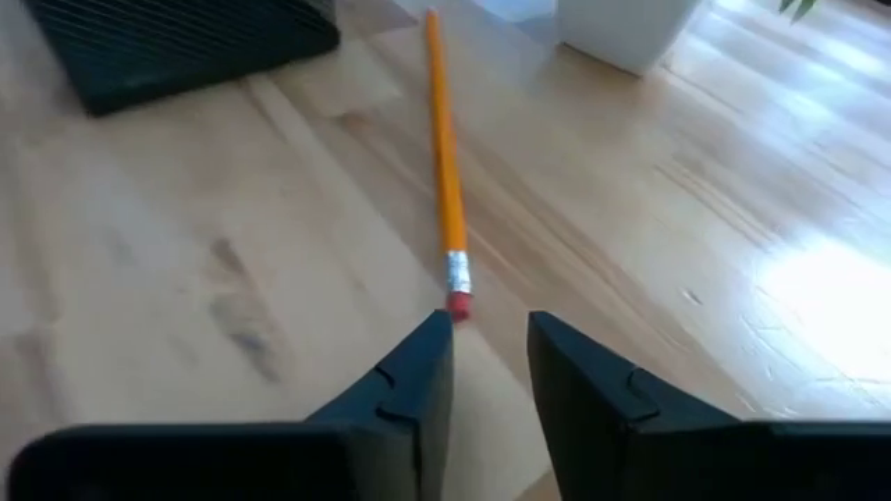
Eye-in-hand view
[request] Where is the pencil @ x=444, y=164 left-right relative to the gripper fingers, and how far? Use cm.
[reply] 1.4 centimetres left
[request] Report the distance the pencil @ x=444, y=164 lies ahead of the fingertips along the gripper's heading. Use cm.
[reply] 6.9 centimetres
[request] camera image wise should i go up or down to be aiming at the pencil @ x=444, y=164
[reply] up
